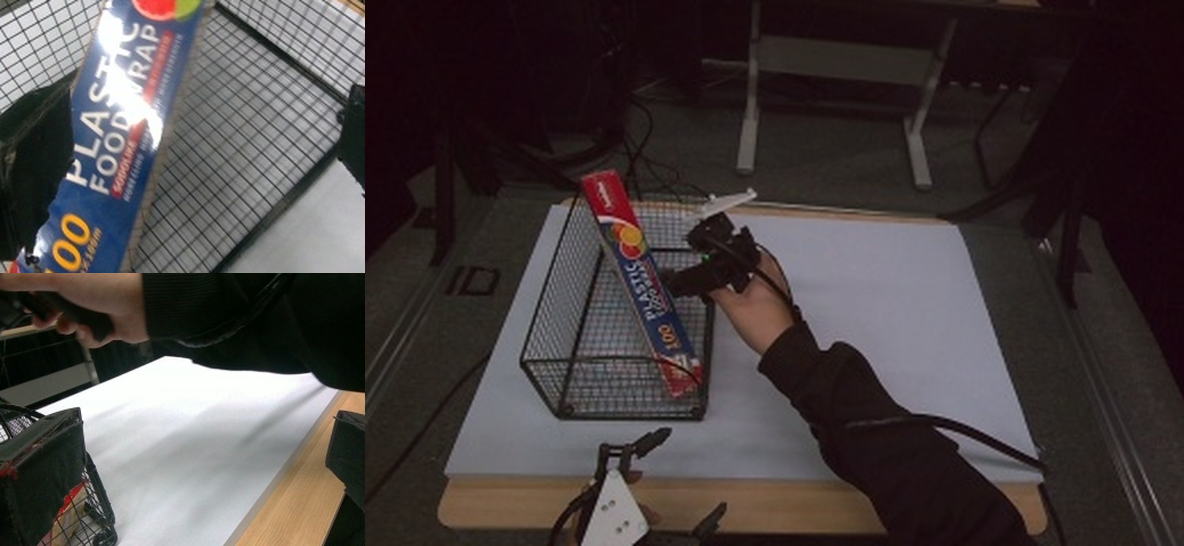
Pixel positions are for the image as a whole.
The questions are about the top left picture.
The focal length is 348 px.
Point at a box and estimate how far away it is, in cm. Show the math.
Location: (142, 80)
Edge pixels: (80, 68), (174, 97)
Size in pixels = sqrt((174 - 80)^2 + (97 - 68)^2) = 98 px
Real size: about 4.8 cm
Depth = focal length * real size / size in pixels = 348 * 4.8 / 98 = 17.0 cm
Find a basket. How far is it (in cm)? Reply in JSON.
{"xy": [279, 47], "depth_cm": 33.7}
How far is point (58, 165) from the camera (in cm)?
8.5
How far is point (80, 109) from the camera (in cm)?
16.8
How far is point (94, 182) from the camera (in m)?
0.16
